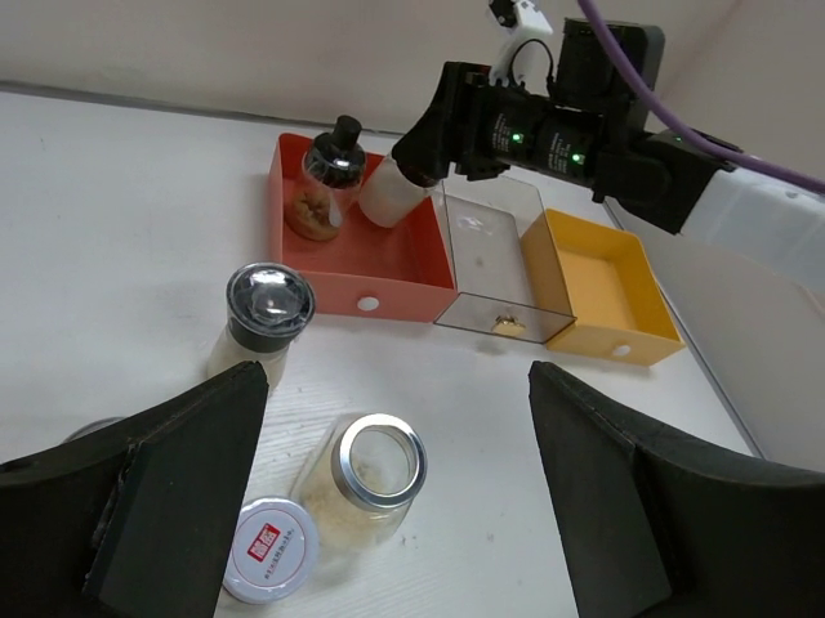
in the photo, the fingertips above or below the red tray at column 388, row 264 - below
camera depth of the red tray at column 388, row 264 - 58.9 centimeters
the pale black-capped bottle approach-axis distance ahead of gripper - 36.7 centimeters
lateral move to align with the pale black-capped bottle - 2.7 centimeters left
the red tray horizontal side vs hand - left
